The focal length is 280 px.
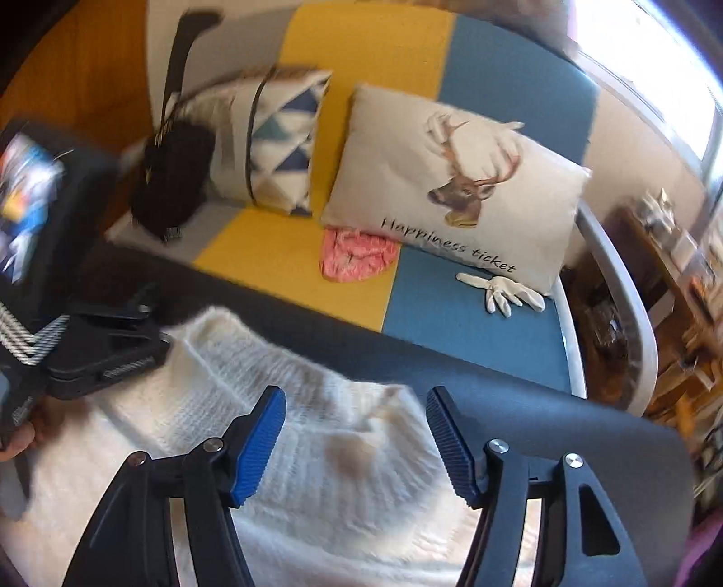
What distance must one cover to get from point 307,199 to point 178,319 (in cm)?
46.1

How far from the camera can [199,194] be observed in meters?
0.537

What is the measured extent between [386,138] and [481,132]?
17.5 centimetres

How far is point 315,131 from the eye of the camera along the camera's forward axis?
0.484 m

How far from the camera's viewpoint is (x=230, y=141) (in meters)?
0.466

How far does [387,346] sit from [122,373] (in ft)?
0.567

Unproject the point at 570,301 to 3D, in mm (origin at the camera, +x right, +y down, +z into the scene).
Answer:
(857, -51, 869)

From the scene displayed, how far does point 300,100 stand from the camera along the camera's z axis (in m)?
0.412

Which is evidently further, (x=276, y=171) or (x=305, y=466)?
(x=276, y=171)

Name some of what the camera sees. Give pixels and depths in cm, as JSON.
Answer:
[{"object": "white sweater", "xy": [316, 474], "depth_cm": 12.2}]

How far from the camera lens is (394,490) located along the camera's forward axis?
0.117 meters

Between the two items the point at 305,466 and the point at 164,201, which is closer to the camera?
the point at 305,466

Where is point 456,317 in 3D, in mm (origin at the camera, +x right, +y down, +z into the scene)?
(172, 6, 455)

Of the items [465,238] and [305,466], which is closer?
[305,466]

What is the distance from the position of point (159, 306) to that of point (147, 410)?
116 mm

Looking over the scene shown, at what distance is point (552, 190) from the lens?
1.280ft

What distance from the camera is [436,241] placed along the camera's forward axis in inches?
19.77

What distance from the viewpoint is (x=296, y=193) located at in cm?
54.3
